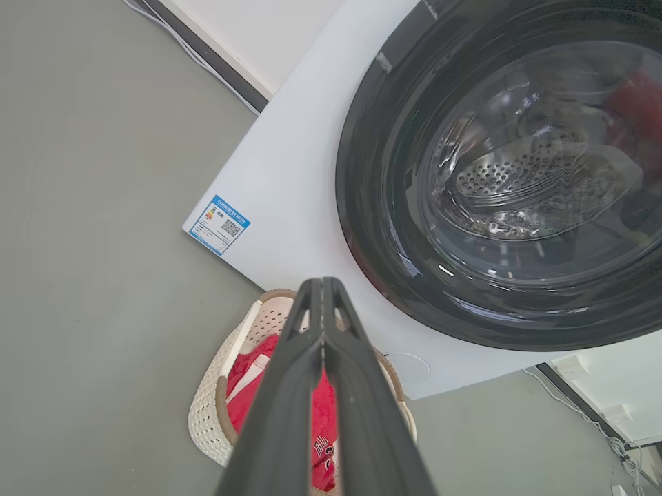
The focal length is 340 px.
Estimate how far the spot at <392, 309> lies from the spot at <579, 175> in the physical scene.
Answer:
29.0cm
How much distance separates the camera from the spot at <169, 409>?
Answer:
40.4cm
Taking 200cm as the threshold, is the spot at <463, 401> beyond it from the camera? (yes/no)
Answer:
No
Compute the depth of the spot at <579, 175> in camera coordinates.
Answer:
37.4cm
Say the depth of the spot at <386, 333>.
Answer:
54.2cm
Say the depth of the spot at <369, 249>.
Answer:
44.0cm
